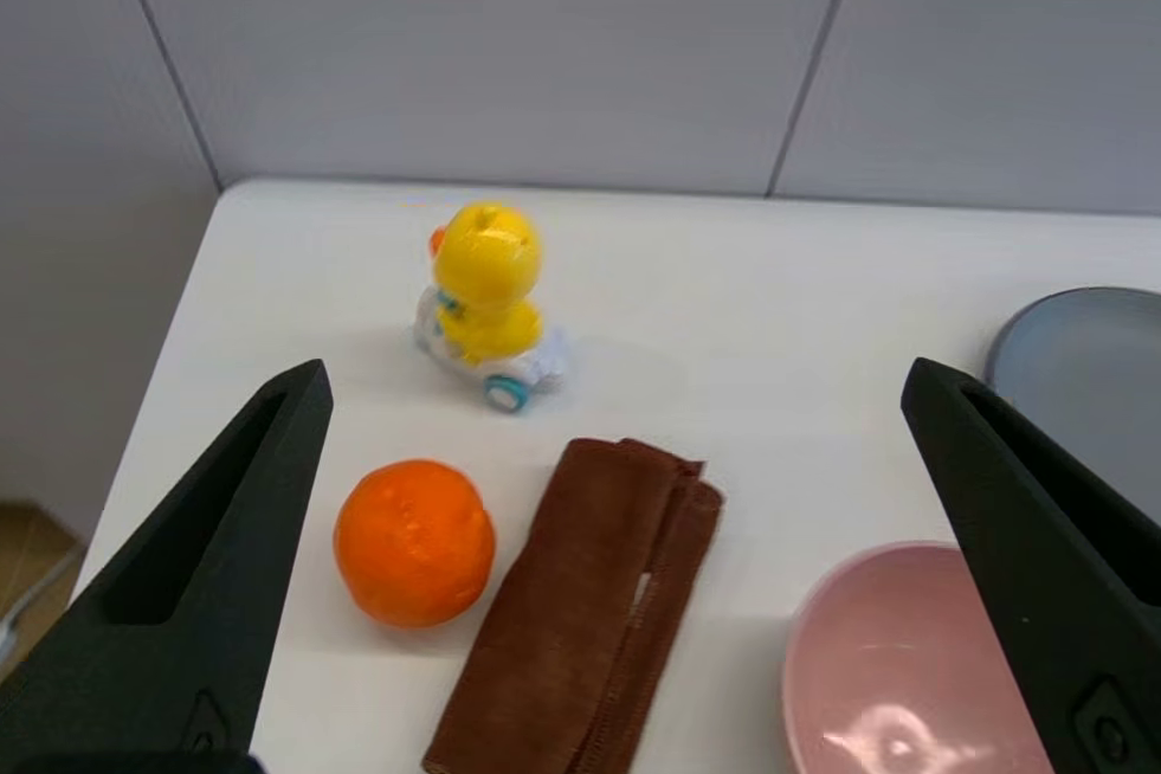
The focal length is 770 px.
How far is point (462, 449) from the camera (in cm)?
43.3
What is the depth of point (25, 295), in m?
0.674
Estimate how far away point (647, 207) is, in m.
0.548
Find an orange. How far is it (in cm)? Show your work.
Location: (414, 543)
Edge pixels: (379, 469), (450, 620)
Size in the image = sqrt((450 - 379)^2 + (620 - 469)^2) = 167 px
Real size ≈ 7.6 cm
Distance = focal length * real size / size in the image = 770 * 7.6 / 167 = 35.0 cm
